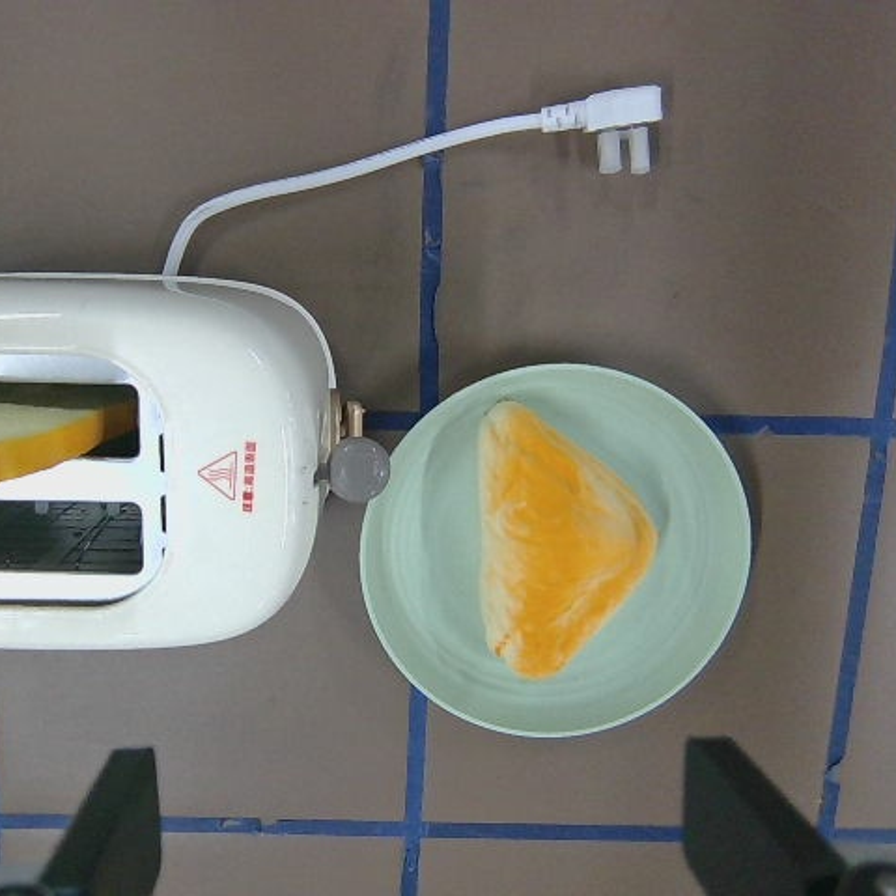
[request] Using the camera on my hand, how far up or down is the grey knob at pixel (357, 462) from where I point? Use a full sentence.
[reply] For the arm to point straight at the grey knob at pixel (357, 462), its up/down shift in the gripper's own frame is 3.5 centimeters up.
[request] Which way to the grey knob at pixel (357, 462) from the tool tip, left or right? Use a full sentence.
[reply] Measured against the claw, the grey knob at pixel (357, 462) lies left.
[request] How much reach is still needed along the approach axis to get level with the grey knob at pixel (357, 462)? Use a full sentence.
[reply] The forward offset of the grey knob at pixel (357, 462) from the gripper's fingertips along the tool axis is 16.0 centimeters.
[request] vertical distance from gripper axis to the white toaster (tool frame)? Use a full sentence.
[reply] Aligning the fingers with the white toaster, as seen in the wrist camera, takes a vertical move of 1.1 centimeters up.
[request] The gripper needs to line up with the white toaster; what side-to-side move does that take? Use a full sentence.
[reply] Centering the tool tip on the white toaster calls for a sideways translation of 7.5 centimeters to the left.
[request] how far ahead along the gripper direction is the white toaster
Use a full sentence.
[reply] Ignoring sideways offset, the white toaster is ahead of the fingertips along the gripper's axis by 14.2 centimeters.
